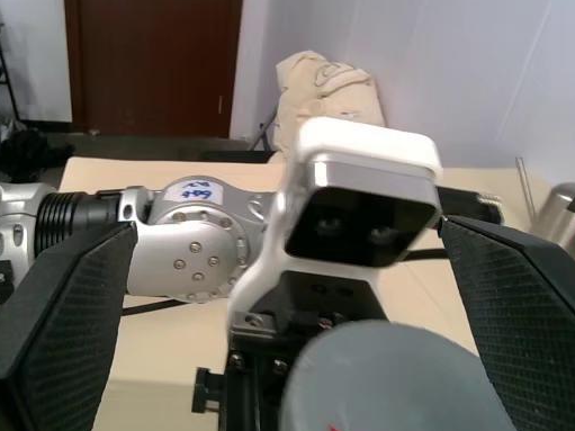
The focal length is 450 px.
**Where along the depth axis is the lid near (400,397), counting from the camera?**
3.5 inches

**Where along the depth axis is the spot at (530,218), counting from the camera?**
26.6 inches

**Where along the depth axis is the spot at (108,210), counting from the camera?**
8.6 inches

